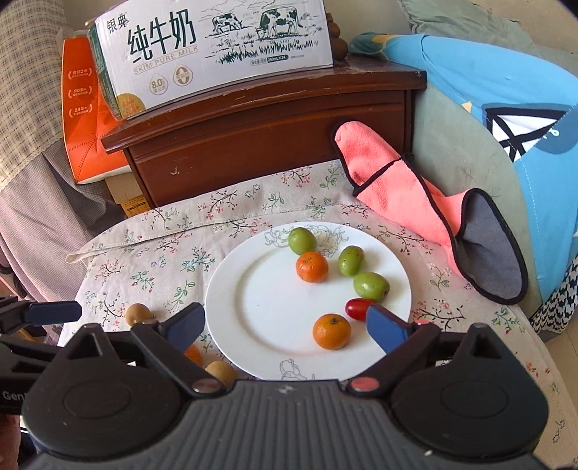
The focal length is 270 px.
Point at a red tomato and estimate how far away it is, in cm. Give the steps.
Pixel: (358, 308)
Edge pixels: (351, 317), (364, 298)
Apparent span = √((364 - 351)² + (317 - 298)²) = 23 px
Physical span ≈ 2.1 cm
Depth = focal length · physical span / apparent span = 270 · 2.1 / 23 = 24.7 cm
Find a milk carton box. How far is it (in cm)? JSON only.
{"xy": [217, 47], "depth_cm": 30.8}
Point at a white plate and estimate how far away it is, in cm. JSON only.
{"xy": [253, 307], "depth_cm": 26.4}
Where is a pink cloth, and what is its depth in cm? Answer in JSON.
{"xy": [397, 192], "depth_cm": 34.3}
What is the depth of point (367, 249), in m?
0.296
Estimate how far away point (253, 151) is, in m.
0.379
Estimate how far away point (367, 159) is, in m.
0.361
